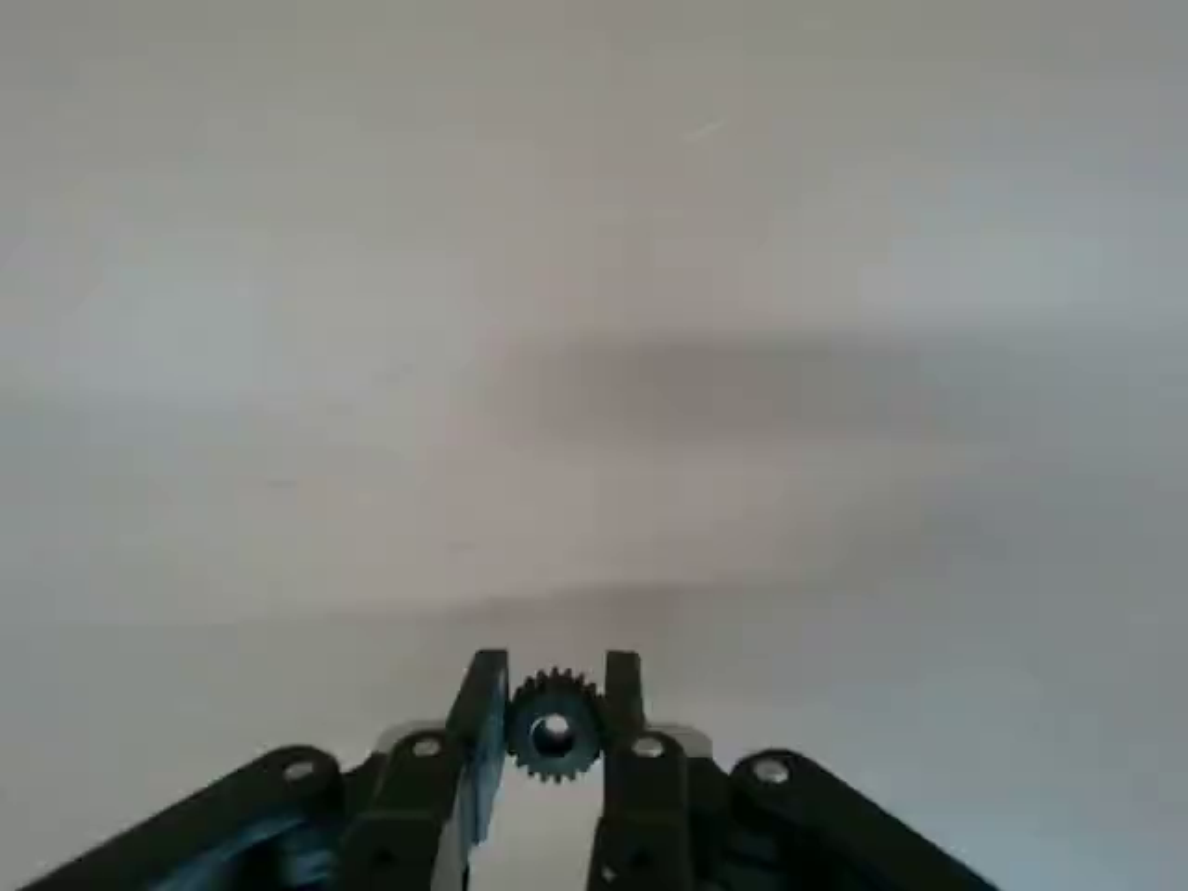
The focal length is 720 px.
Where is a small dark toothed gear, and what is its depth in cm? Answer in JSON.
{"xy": [554, 728], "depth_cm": 15.6}
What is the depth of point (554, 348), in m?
0.208
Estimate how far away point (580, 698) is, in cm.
15.2
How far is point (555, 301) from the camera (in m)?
0.207
